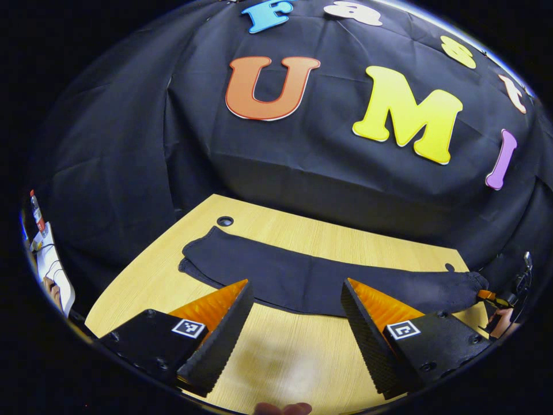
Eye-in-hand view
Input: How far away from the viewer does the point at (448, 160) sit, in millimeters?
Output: It's roughly 389 millimeters from the lens.
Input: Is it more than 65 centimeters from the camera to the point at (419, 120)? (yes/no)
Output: No
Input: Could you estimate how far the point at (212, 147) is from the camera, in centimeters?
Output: Somewhere near 61.6 centimeters.
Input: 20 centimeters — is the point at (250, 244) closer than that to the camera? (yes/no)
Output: No
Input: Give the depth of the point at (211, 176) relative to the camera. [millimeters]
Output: Somewhere near 696 millimeters.
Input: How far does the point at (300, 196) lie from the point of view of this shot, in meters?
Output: Approximately 0.622 meters.
